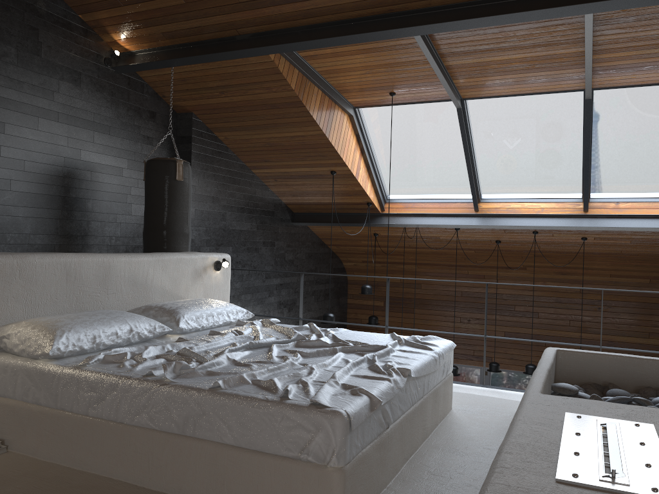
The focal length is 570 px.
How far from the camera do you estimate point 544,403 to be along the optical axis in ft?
7.71

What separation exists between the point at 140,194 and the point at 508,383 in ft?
23.0

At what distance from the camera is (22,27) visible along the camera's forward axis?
4.60m

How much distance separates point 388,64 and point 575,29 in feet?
5.66

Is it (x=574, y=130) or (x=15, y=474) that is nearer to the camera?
(x=15, y=474)

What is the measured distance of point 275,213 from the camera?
8068mm

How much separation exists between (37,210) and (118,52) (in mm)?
1720

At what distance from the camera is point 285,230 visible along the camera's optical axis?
27.4 feet

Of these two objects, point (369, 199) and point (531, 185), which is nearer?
point (531, 185)

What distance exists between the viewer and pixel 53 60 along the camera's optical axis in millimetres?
4878

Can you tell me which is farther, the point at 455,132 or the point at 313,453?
the point at 455,132

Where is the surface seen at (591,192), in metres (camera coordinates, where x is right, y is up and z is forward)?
(3.20, 0.65, 6.97)

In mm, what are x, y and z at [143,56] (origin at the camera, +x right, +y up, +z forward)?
(-1770, 1808, 5441)

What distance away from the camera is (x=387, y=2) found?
4299 millimetres

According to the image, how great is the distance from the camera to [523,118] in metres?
6.45

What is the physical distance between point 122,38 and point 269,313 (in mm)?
4088

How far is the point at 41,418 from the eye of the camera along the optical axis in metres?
2.56

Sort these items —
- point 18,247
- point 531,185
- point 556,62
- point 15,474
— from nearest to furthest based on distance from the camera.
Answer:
point 15,474 → point 18,247 → point 556,62 → point 531,185

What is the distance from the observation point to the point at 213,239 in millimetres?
6759

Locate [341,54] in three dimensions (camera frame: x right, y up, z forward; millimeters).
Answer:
(115, 1843, 5511)

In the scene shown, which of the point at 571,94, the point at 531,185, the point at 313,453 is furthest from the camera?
the point at 531,185

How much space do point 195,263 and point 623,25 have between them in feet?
12.7

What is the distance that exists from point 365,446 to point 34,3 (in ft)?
14.9
